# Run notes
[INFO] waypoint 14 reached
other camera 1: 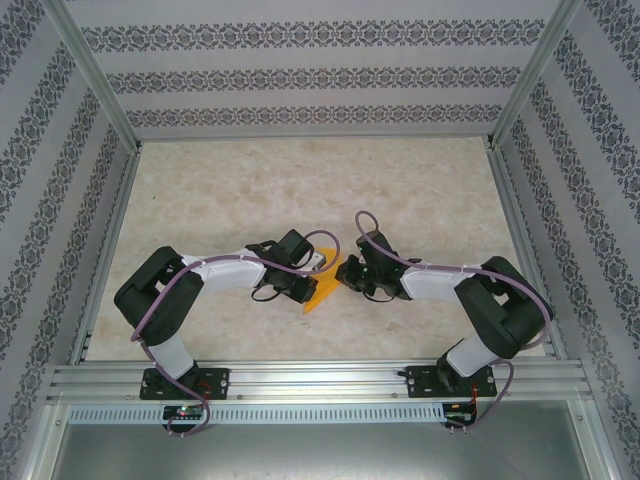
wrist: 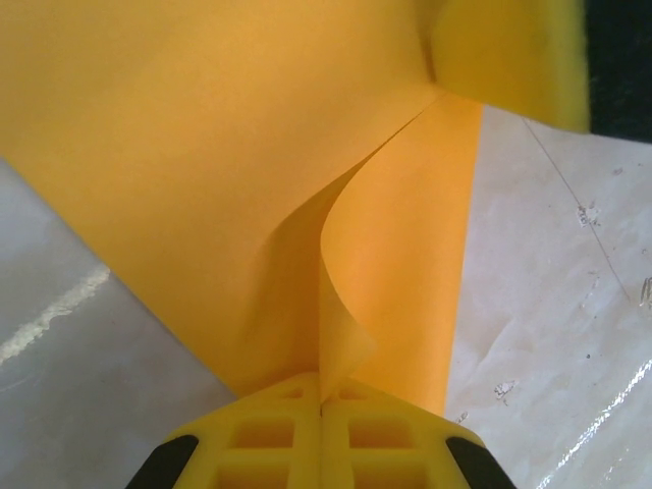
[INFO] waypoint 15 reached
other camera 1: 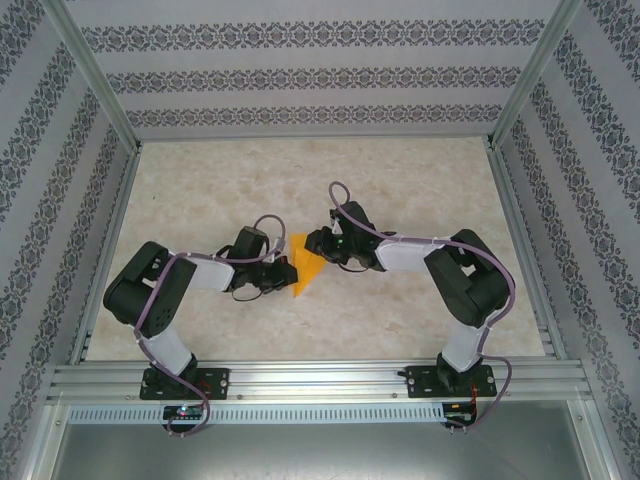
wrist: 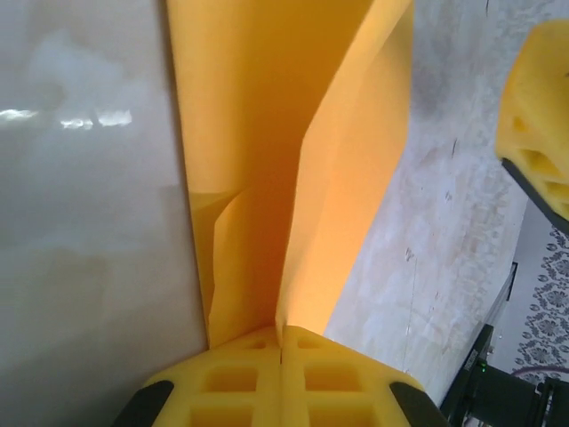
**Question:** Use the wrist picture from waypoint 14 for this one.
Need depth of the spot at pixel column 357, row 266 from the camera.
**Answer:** The camera is 92 millimeters from the spot at pixel column 357, row 266.

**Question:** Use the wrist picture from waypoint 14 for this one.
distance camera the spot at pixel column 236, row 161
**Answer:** Close to 82 millimeters.

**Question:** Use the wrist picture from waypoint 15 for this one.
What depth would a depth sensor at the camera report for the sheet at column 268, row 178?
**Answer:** 77 millimeters from the camera.

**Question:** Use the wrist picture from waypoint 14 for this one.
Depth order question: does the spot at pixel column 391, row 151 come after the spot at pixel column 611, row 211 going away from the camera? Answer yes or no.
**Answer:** no

